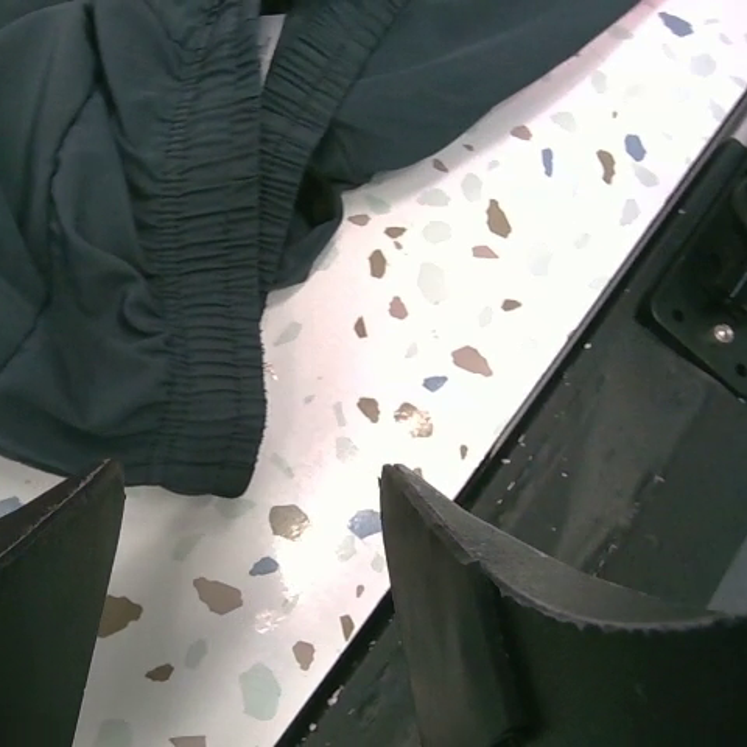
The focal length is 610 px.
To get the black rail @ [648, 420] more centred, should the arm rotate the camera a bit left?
no
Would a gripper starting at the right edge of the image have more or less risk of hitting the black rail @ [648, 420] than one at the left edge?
more
